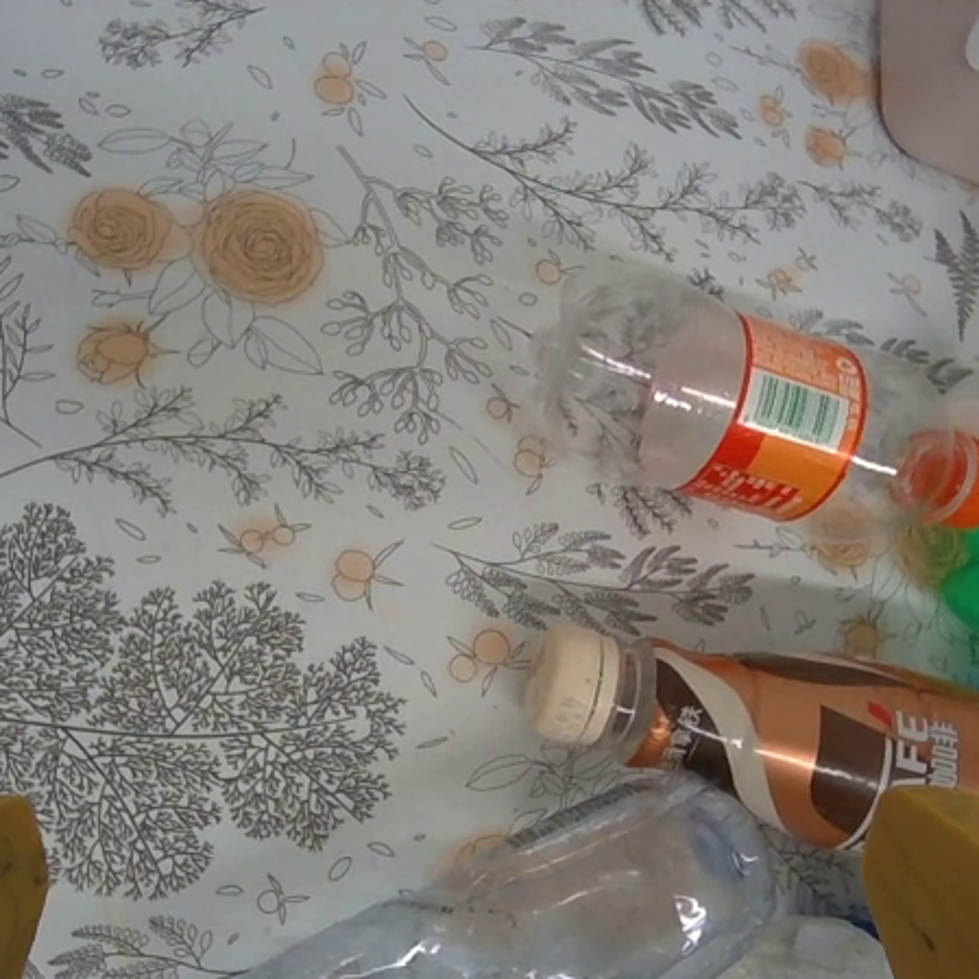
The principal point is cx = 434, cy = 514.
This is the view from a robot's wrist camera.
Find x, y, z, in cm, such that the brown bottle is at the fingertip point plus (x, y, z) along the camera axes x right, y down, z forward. (9.8, 2.5, 13.6)
